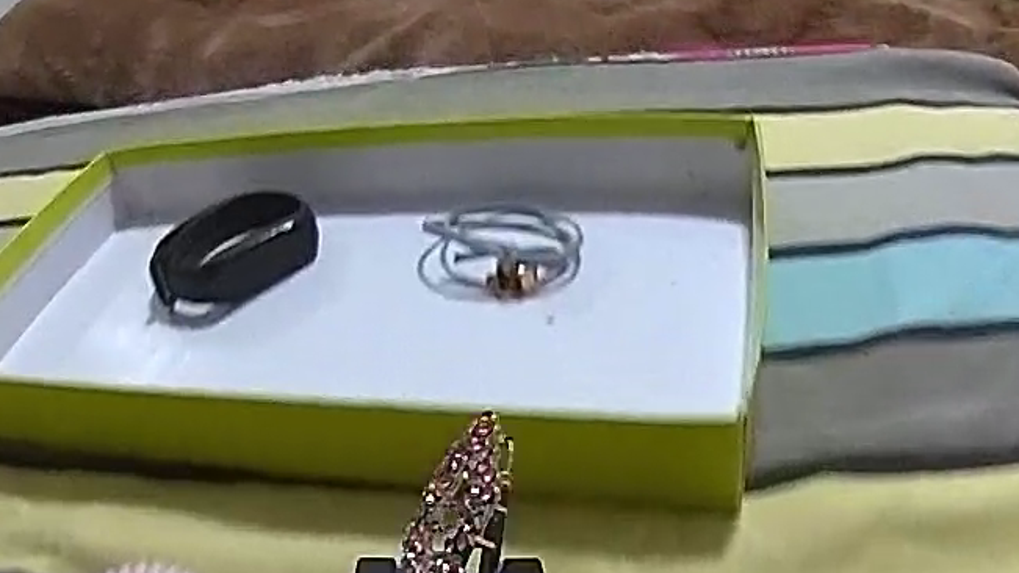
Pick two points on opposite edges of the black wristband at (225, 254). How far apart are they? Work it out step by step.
Physical size ≈ 6.5 cm
Edges: (155, 290), (312, 211)
Apparent size = √((312 - 155)² + (290 - 211)²) = 176 px
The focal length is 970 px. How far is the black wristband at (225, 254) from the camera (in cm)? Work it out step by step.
Depth = focal length · physical size / apparent size = 970 · 6.5 / 176 = 35.8 cm
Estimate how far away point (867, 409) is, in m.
0.245
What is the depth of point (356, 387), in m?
0.296
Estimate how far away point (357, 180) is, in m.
0.379
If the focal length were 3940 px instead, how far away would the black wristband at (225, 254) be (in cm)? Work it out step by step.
Depth = focal length · physical size / apparent size = 3940 · 6.5 / 176 = 145.5 cm
